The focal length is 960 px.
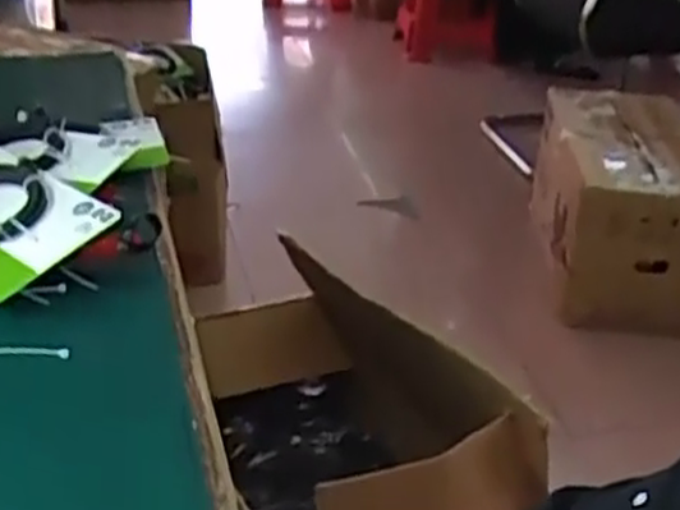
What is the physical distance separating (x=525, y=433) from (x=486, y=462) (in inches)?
3.05

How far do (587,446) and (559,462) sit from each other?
0.069 metres

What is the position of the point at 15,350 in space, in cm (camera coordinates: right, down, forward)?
(-18.7, 5.5, 54.3)

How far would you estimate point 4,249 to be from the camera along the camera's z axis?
1.986 feet

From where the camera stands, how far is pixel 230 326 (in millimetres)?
1495

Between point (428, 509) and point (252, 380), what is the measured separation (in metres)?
0.584

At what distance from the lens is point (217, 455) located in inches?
19.02

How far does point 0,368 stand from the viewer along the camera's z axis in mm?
543

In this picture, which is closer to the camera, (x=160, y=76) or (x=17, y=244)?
(x=17, y=244)

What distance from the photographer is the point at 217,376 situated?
153.7cm

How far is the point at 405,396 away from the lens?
4.348ft

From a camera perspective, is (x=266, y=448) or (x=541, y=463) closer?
(x=541, y=463)

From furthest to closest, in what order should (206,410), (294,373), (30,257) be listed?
(294,373) → (30,257) → (206,410)

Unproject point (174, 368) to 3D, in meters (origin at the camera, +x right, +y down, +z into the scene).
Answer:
(-0.101, 0.069, 0.576)

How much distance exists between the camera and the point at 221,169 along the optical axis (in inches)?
77.48

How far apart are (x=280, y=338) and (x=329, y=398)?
0.134 meters

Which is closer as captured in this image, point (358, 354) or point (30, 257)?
point (30, 257)

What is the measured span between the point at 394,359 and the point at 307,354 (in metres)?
0.306

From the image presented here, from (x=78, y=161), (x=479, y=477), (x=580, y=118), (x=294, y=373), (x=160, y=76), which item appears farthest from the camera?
(x=580, y=118)

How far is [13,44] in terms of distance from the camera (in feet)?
4.816

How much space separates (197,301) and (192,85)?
0.464 m

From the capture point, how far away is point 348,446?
1439mm

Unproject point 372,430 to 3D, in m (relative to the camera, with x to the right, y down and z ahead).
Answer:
(0.048, 0.261, 1.426)
